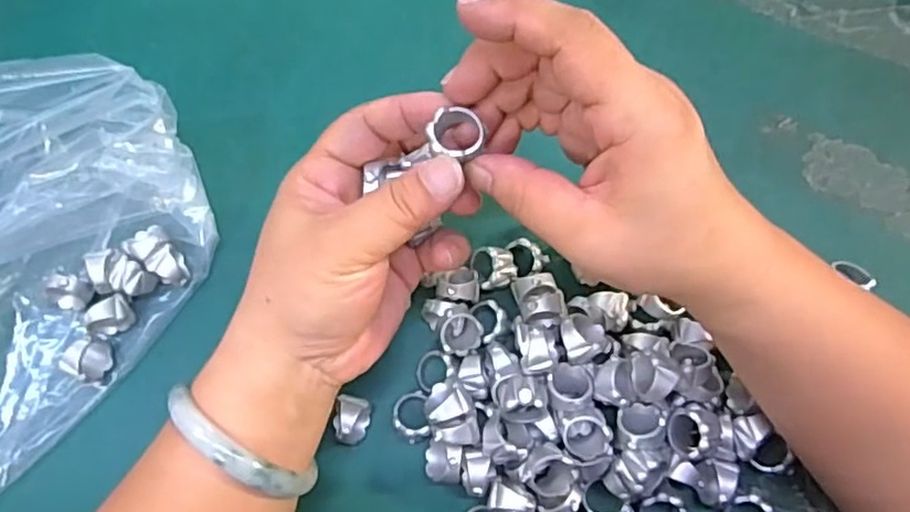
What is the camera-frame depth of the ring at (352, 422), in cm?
30.9
